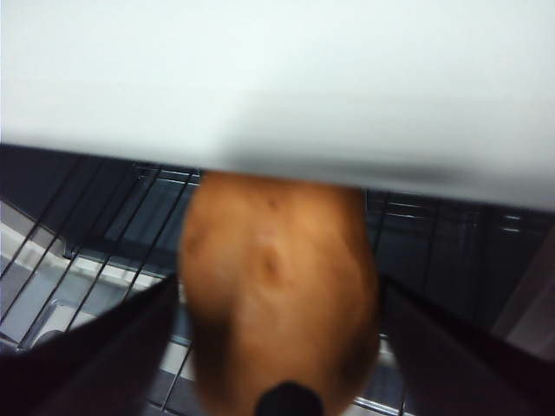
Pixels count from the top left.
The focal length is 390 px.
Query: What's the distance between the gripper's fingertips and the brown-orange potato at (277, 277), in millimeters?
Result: 37 mm
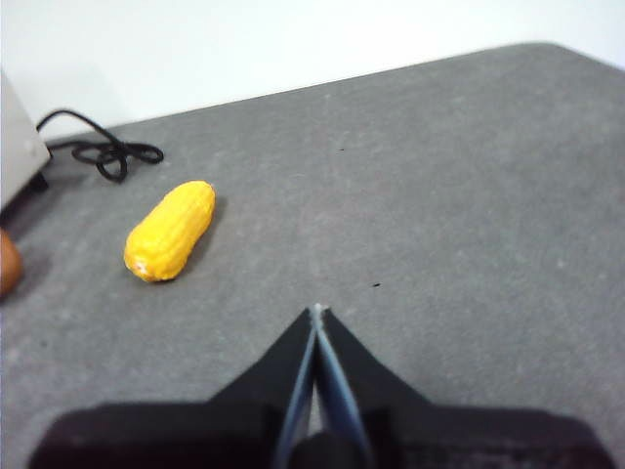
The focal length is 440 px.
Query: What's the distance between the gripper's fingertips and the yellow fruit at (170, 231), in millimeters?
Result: 255 mm
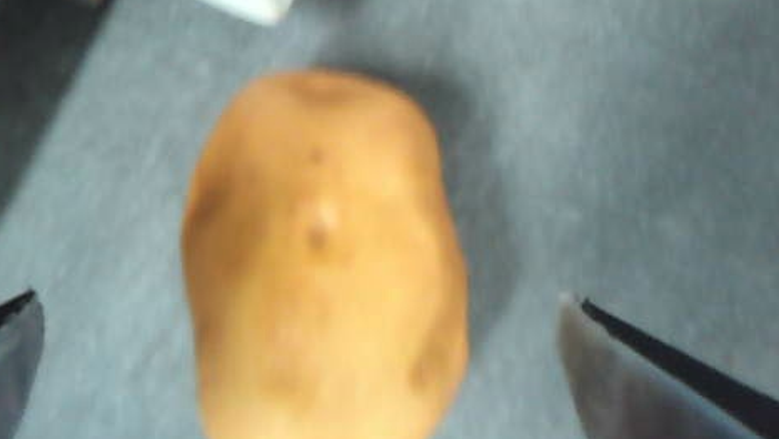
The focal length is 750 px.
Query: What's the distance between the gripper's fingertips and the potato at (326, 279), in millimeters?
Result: 12 mm
